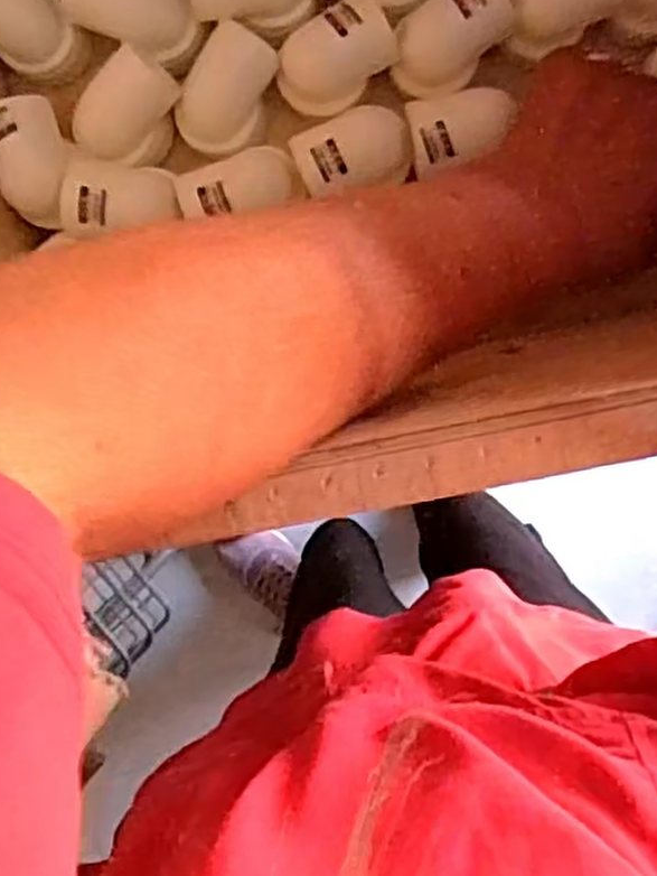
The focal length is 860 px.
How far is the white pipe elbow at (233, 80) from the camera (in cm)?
40.8
